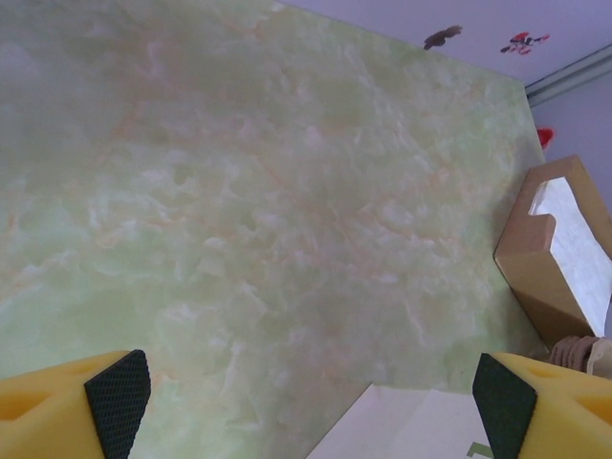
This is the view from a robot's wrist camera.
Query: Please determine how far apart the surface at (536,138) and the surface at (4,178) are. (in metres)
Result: around 0.650 m
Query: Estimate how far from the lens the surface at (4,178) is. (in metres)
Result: around 0.171 m
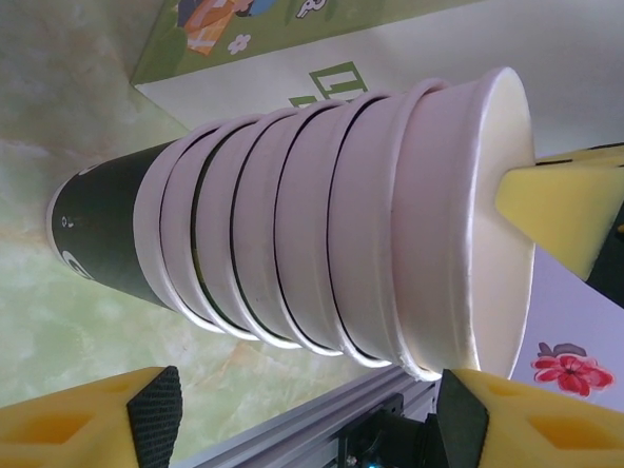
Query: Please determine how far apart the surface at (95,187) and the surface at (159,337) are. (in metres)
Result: around 0.135 m
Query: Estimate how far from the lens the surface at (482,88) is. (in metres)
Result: around 0.095 m
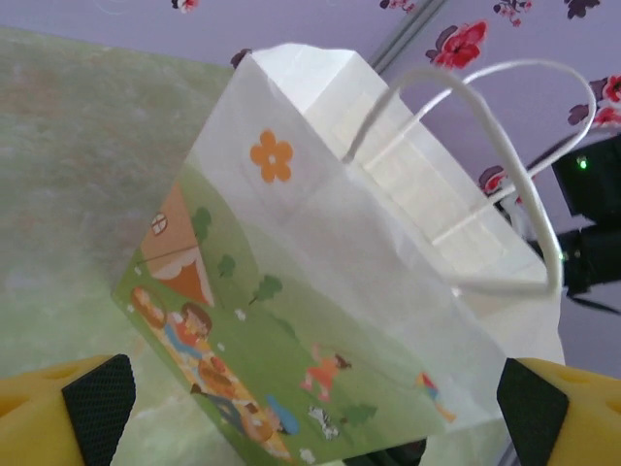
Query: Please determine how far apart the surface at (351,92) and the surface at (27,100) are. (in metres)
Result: around 0.351 m
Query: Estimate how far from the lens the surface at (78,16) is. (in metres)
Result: around 0.449 m
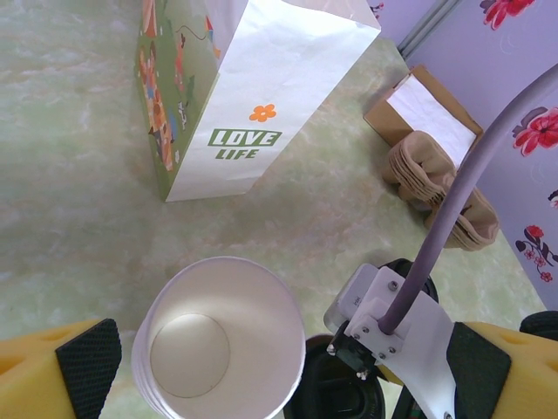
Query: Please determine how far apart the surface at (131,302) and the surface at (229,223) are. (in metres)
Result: around 0.146 m
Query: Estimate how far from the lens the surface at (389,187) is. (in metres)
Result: around 0.597 m
